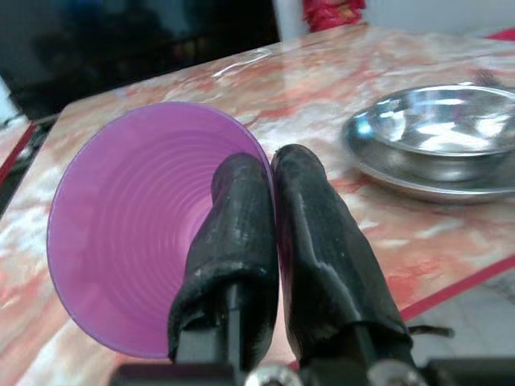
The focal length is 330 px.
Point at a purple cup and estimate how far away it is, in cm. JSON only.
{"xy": [131, 205], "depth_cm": 12.8}
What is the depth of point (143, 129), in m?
0.117
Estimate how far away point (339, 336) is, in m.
0.063
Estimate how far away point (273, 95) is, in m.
0.591
